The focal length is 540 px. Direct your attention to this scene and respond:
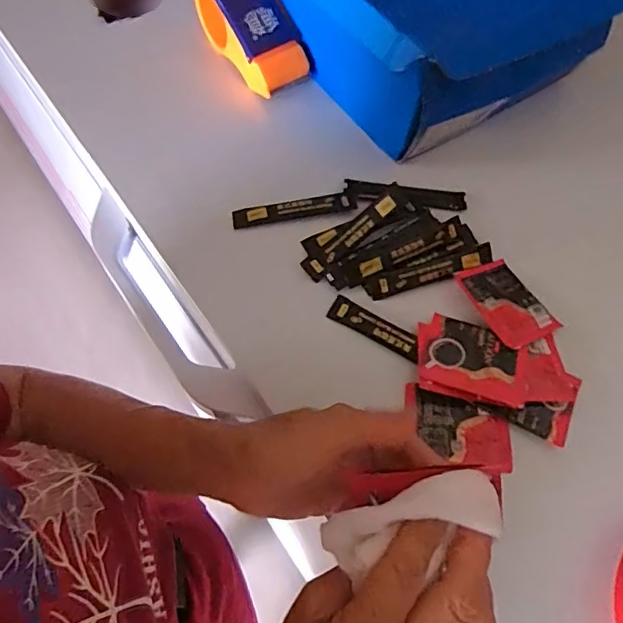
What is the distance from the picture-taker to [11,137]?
137.4 centimetres

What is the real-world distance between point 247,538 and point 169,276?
939 millimetres

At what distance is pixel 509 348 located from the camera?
43.7 centimetres

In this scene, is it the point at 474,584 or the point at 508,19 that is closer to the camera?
the point at 474,584

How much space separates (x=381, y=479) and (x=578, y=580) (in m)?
0.185

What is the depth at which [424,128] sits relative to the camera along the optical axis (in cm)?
49.5

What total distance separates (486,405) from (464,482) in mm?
156

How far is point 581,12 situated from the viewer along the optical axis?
48.1 cm

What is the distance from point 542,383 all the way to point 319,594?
0.817 feet

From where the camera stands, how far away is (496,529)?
27.4 centimetres

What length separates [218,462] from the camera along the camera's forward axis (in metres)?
0.315

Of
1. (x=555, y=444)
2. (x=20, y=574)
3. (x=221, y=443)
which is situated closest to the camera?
(x=20, y=574)

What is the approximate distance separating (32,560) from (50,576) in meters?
0.013

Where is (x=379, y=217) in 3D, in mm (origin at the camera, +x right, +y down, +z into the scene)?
(61, -85, 487)

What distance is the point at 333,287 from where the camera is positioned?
468 mm

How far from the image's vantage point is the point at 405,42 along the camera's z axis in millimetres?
464

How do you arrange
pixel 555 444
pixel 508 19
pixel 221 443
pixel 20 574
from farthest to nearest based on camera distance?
pixel 508 19
pixel 555 444
pixel 221 443
pixel 20 574

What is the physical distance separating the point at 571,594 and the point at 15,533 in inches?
13.60

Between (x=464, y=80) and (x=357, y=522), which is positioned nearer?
(x=357, y=522)

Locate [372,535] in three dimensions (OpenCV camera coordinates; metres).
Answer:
(0.030, 0.111, 0.272)

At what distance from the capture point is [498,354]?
433 mm

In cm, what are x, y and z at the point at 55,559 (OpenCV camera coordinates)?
(-13.1, 12.7, 27.4)

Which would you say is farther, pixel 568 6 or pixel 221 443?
pixel 568 6
